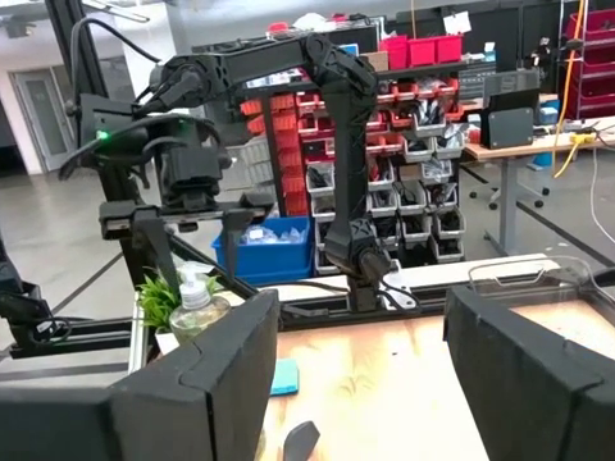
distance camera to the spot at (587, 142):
202 cm
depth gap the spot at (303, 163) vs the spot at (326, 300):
186 cm
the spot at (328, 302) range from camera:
75 cm
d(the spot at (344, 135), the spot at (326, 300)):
31 cm
